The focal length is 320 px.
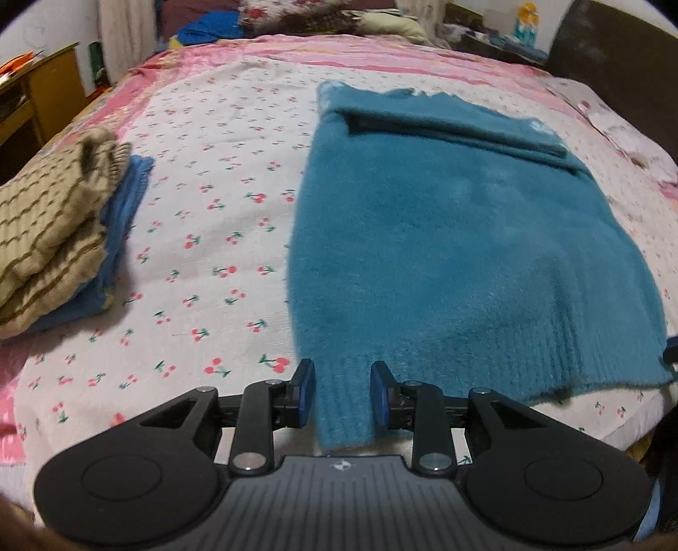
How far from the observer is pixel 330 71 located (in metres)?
0.541

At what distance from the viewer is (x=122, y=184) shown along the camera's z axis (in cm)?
23.8

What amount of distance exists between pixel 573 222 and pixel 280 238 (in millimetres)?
315

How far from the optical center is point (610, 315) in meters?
0.214

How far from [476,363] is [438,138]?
0.907 ft

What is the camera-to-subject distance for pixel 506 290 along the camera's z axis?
0.192 metres

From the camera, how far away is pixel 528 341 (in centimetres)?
18.3

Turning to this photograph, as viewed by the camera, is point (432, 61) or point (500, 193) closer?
point (500, 193)

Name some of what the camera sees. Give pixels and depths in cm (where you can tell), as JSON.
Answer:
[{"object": "fluffy teal sweater", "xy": [445, 237], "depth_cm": 23.3}, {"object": "wooden desk", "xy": [46, 85]}, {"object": "cherry-print bed sheet", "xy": [211, 211], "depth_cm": 25.5}, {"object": "blue garment", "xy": [423, 233], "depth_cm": 23.3}]

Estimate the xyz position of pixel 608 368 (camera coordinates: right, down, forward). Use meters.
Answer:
(0.220, 0.060, 0.188)

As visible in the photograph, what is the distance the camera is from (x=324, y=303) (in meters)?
0.187

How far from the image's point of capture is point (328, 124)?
11.78 inches

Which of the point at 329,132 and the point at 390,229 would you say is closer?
the point at 390,229

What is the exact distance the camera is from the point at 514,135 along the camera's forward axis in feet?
1.109

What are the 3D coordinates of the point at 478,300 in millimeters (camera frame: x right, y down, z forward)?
(86, 2, 189)

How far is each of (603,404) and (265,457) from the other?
0.264m

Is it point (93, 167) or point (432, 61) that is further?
point (432, 61)

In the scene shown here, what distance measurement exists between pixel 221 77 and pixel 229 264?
0.486 meters
